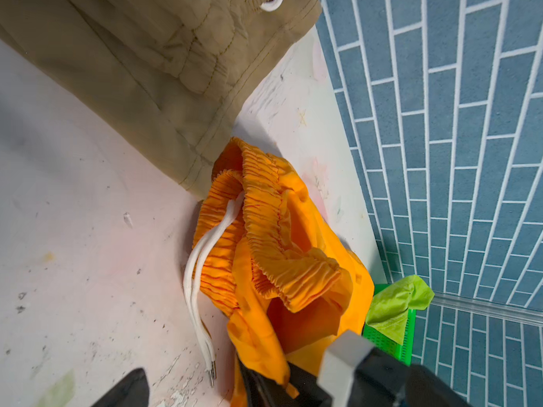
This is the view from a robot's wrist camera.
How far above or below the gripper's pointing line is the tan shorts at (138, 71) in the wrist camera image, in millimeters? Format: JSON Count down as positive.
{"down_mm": -93}
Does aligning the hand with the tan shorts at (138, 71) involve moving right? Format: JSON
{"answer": false}
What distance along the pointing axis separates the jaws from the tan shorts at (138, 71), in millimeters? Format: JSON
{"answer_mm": 120}
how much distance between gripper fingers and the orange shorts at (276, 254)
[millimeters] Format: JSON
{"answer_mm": 93}
